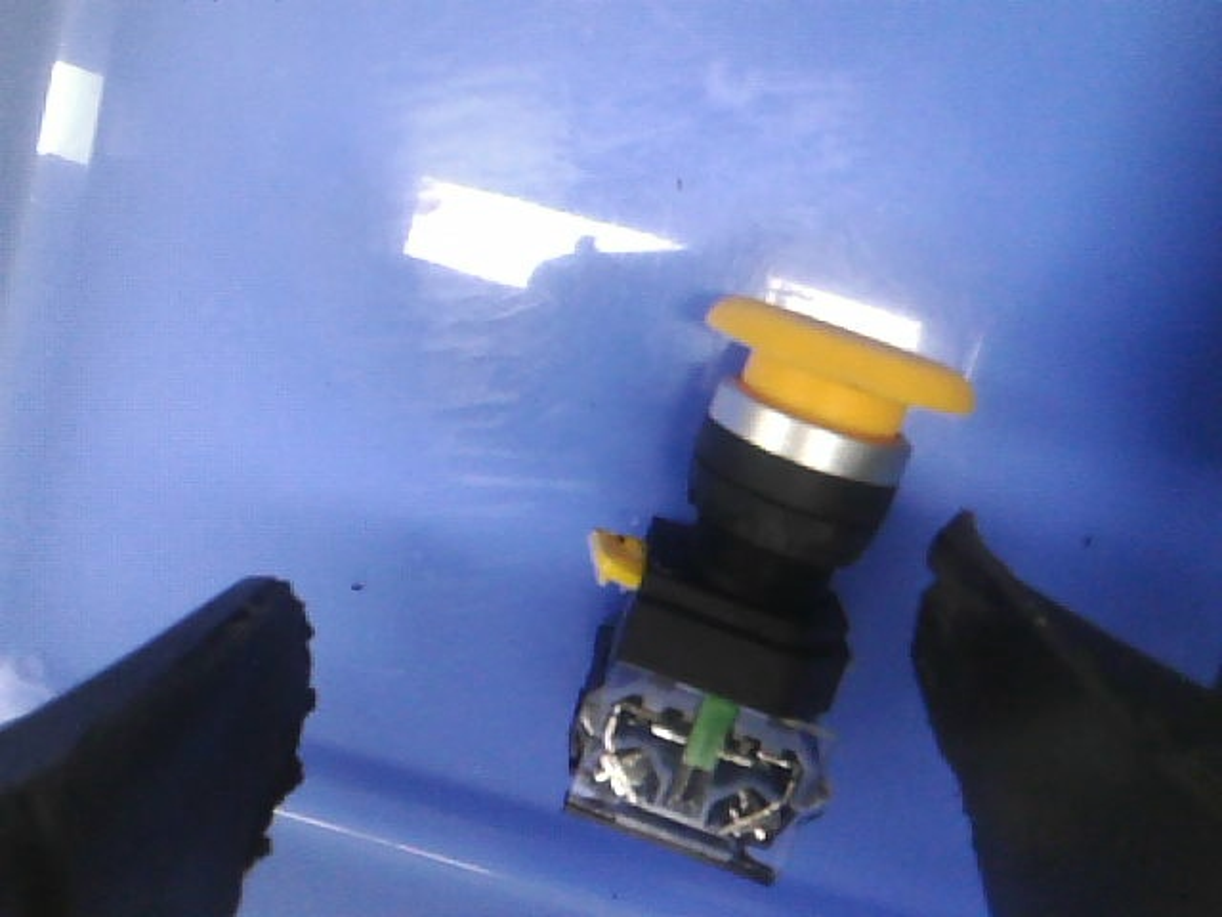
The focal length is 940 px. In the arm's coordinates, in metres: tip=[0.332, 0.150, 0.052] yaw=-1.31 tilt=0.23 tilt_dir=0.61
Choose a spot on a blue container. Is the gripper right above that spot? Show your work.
Blue container: at (382, 383)
Where the gripper would land: (616, 632)
Gap right in the image ≈ -0.042 m
Gap up in the image ≈ 0.031 m
Image right, in the arm's axes = (cos(yaw), sin(yaw)) = (cos(-1.31), sin(-1.31)) = (0.258, -0.966)
Image up, in the arm's axes = (-sin(yaw), cos(yaw)) = (0.966, 0.258)
Move = gap right * image right + gap up * image up = -0.042 * (0.258, -0.966) + 0.031 * (0.966, 0.258) = (0.019, 0.049) m
Goal = tip + move = (0.332, 0.150) + (0.019, 0.049) = (0.351, 0.199) m
Distance to move = sqrt(0.019^2 + 0.049^2) = 0.053 m
Lined up (within 0.02 m)? 0.053 >= 0.02, so no
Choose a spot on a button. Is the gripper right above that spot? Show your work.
Button: at (762, 593)
Where the gripper would land: (616, 632)
Gap right in the image ≈ 0.021 m
Gap up in the image ≈ 0.006 m
Image right, in the arm's axes = (cos(yaw), sin(yaw)) = (cos(-1.31), sin(-1.31)) = (0.258, -0.966)
Image up, in the arm's axes = (-sin(yaw), cos(yaw)) = (0.966, 0.258)
Move = gap right * image right + gap up * image up = 0.021 * (0.258, -0.966) + 0.006 * (0.966, 0.258) = (0.011, -0.019) m
Goal = tip + move = (0.332, 0.150) + (0.011, -0.019) = (0.343, 0.131) m
Distance to move = sqrt(0.011^2 + (-0.019)^2) = 0.022 m
Lined up (within 0.02 m)? 0.022 >= 0.02, so no
